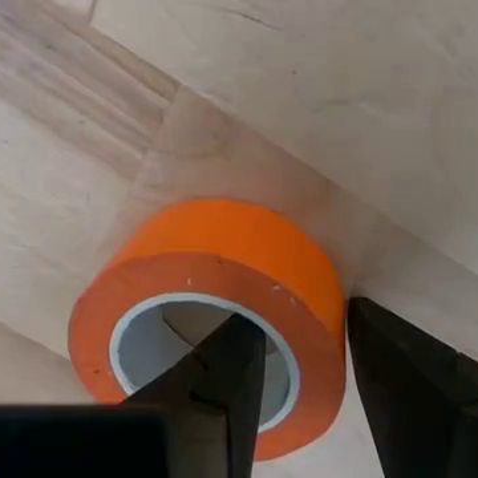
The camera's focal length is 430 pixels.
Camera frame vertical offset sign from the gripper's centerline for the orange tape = up
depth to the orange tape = 79 mm
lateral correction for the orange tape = left
